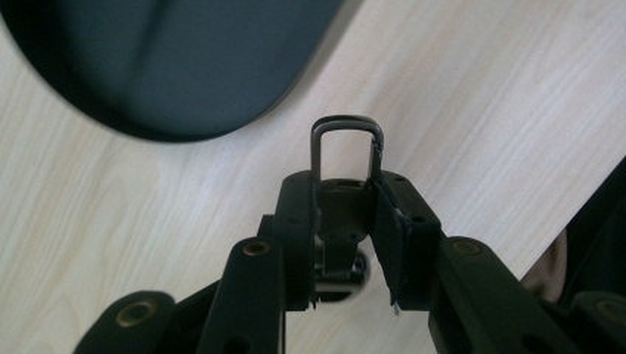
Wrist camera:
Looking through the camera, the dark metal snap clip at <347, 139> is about 188 millimetres away.
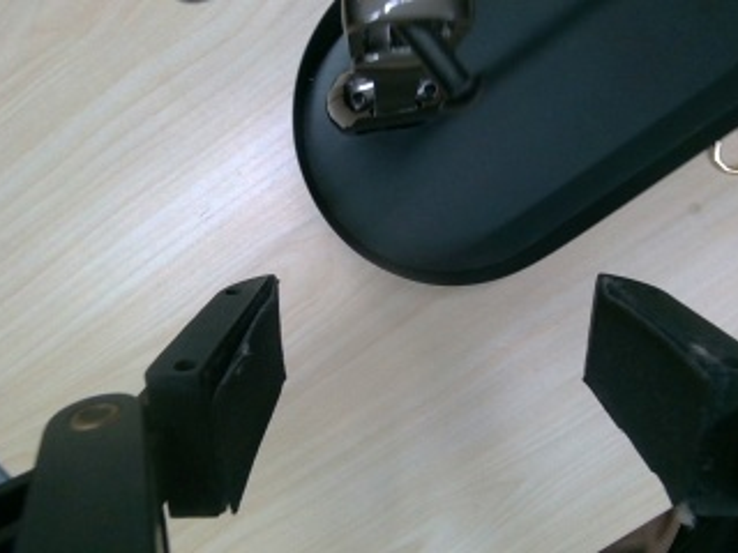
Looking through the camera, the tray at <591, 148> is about 255 millimetres away.
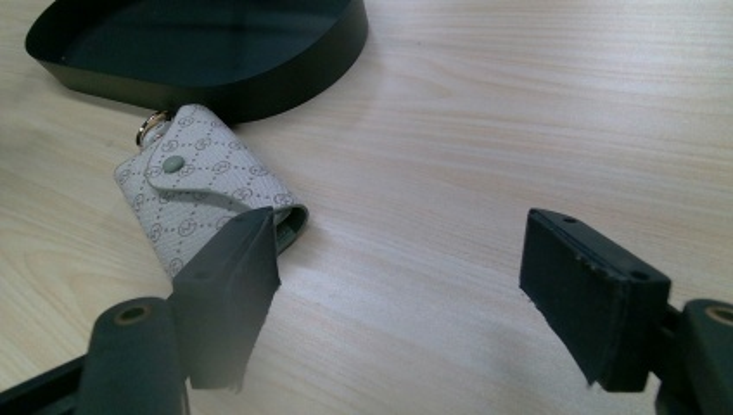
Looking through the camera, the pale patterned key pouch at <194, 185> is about 171 millimetres away.
